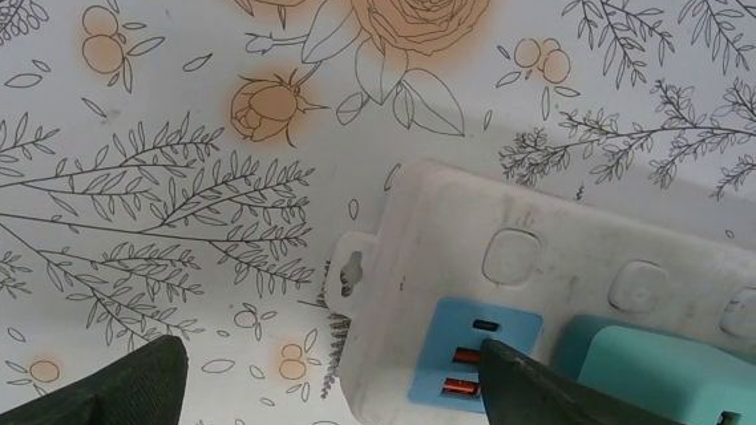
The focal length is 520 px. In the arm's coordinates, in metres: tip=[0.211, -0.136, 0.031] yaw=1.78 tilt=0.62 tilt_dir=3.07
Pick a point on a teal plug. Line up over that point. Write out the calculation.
Teal plug: pixel (690, 381)
Going straight down, the gripper lands at: (316, 319)
Offset right in the picture ≈ 0.070 m
Offset up in the picture ≈ 0.008 m (measured parallel to the ground, though from here the point appears below the landing spot)
Picture right, in the arm's axes = (cos(yaw), sin(yaw)) = (cos(1.78), sin(1.78)) = (-0.208, 0.978)
Picture up, in the arm's axes = (-sin(yaw), cos(yaw)) = (-0.978, -0.208)
Move = offset right × picture right + offset up × picture up = 0.070 × (-0.208, 0.978) + 0.008 × (-0.978, -0.208) = (-0.022, 0.067) m
Goal = tip + move = (0.211, -0.136) + (-0.022, 0.067) = (0.189, -0.069) m
Distance to move = √((-0.022)² + 0.067²) = 0.071 m
Already lined up (within 0.02 m)? 0.071 ≥ 0.02, so no
